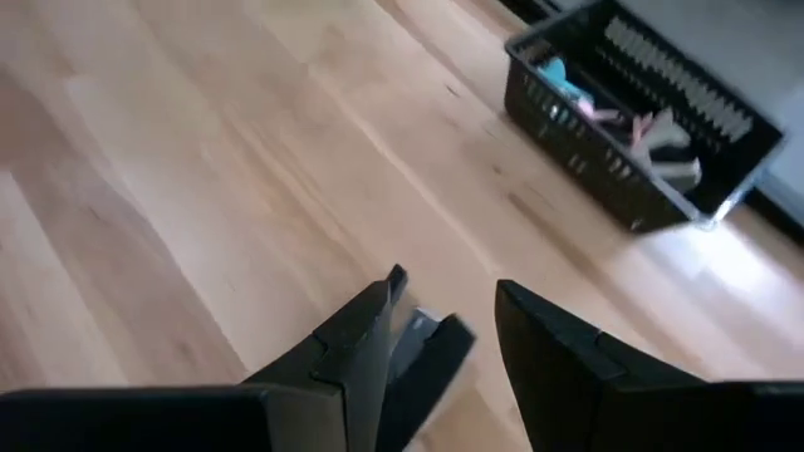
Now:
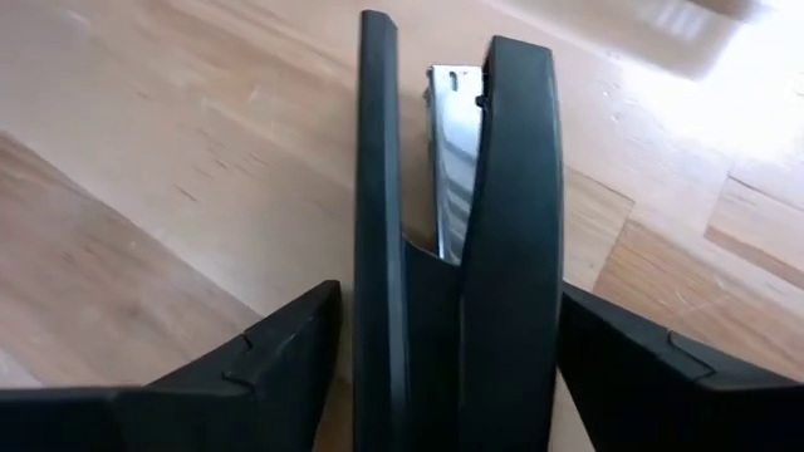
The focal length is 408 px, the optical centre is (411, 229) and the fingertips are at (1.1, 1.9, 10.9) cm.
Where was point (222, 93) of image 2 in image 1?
[267, 225]
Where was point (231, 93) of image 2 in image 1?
[273, 227]
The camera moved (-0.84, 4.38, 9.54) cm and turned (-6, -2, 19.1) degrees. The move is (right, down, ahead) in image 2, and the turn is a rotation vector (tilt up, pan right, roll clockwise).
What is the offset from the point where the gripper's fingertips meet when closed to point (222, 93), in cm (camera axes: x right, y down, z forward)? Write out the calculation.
Same point in image 1: (267, 225)
Lens distortion: small
With the camera's turn undone = (267, 225) rotated by (6, 2, -19.1) degrees = (282, 228)
Disparity in y = 228 - 93 = 135 px
Pixels from centre = 228 - 229 = -1 px
Depth = (focal length × move down - pixels from centre × move ahead) / disparity = (408 × 4.38 - (-1) × 9.54) / 135 = (1787.04 - (-9.54)) / 135 = 1796.58 / 135 = 13.3 cm
Right of the camera = (x - centre x) × depth / focal length = (222 - 411) × 13.3 / 408 = -6.2 cm
Down from the camera = (y - centre y) × depth / focal length = (93 - 229) × 13.3 / 408 = -4.4 cm
Offset = (right, down, depth) - fingertips = (-6.2, -4.4, 13.3) - (1.1, 1.9, 10.9) = (-7.3, -6.3, 2.4) cm
Between the fingers? no
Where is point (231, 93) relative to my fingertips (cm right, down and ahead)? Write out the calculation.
Same point in image 1: (273, 227)
Lens distortion: small
With the camera's turn undone = (273, 227) rotated by (6, 2, -19.1) degrees = (288, 228)
Disparity in y = 228 - 93 = 135 px
Pixels from centre = 228 - 229 = -1 px
Depth = (focal length × move down - pixels from centre × move ahead) / disparity = (408 × 4.38 - (-1) × 9.54) / 135 = (1787.04 - (-9.54)) / 135 = 1796.58 / 135 = 13.3 cm
Right of the camera = (x - centre x) × depth / focal length = (231 - 411) × 13.3 / 408 = -5.9 cm
Down from the camera = (y - centre y) × depth / focal length = (93 - 229) × 13.3 / 408 = -4.4 cm
Offset = (right, down, depth) - fingertips = (-5.9, -4.4, 13.3) - (1.1, 1.9, 10.9) = (-7.0, -6.3, 2.4) cm
Between the fingers? no
